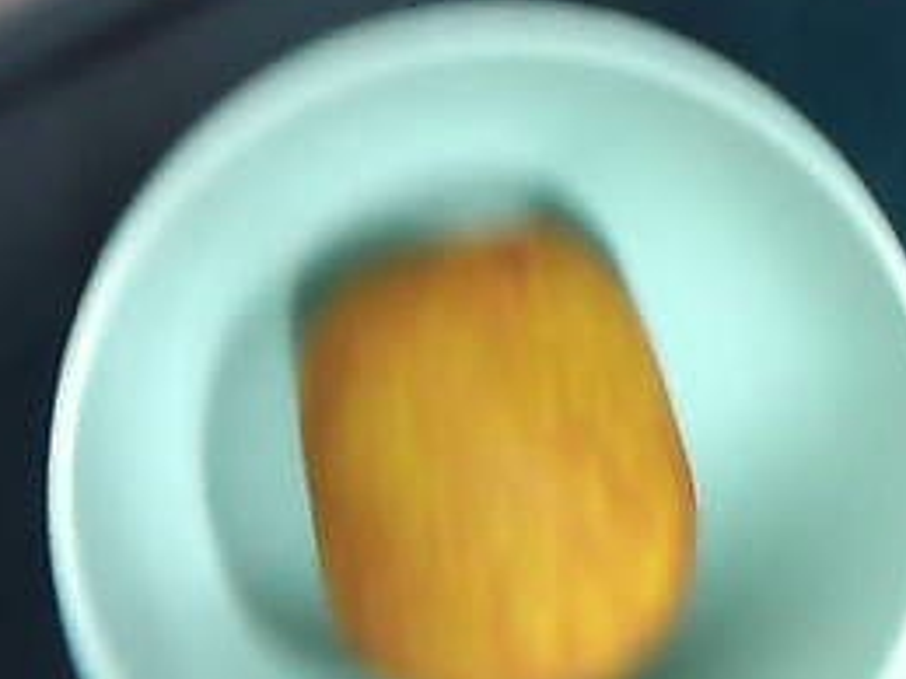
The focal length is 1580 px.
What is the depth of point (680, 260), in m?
0.254
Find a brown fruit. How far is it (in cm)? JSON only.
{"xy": [494, 456], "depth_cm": 22.3}
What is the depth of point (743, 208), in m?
0.239
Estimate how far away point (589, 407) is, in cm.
23.0
